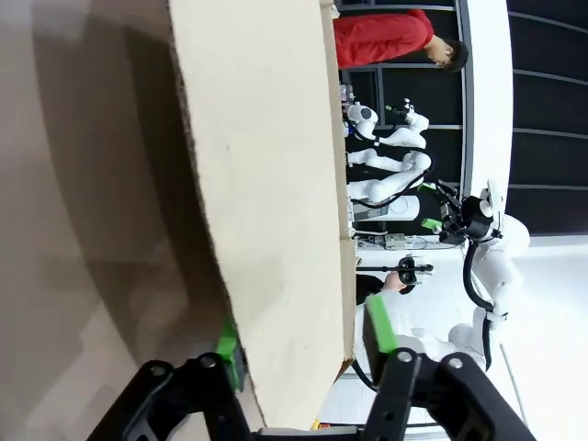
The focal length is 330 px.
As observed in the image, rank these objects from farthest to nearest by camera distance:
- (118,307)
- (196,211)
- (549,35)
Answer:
(549,35)
(196,211)
(118,307)

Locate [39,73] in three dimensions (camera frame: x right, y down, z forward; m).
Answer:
(-0.102, -0.061, 0.095)

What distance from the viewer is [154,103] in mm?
175

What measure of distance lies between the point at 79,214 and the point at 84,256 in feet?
0.063

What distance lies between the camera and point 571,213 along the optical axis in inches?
157.11

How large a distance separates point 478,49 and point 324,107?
4.395 m

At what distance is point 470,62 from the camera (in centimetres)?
341.0

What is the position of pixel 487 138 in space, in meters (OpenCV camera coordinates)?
(2.567, -1.156, 3.792)

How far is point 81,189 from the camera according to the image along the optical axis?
126mm

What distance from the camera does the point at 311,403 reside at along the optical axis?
0.219 m

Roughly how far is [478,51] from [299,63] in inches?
174.08

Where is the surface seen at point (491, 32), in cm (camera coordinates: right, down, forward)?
(248.5, -241.7, 313.8)

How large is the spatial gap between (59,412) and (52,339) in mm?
33

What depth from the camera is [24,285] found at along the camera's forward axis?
0.094 meters

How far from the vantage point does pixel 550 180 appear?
151.68 inches

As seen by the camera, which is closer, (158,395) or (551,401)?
(158,395)

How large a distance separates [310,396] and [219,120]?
18.9 centimetres

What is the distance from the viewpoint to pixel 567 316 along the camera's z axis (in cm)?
287.5

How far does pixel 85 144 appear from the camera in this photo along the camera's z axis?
0.128 meters

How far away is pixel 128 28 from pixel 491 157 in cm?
473.6

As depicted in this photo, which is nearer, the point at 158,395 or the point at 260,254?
the point at 158,395

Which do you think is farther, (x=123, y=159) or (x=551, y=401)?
(x=551, y=401)

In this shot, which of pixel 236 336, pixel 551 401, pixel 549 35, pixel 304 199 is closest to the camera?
pixel 236 336
